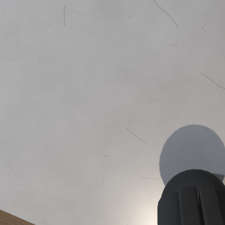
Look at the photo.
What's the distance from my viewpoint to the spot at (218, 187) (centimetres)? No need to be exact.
39 cm
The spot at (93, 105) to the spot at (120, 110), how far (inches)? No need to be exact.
1 in
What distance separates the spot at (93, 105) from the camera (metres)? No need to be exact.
0.42 m
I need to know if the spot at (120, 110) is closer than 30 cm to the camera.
No
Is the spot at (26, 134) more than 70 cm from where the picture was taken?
No
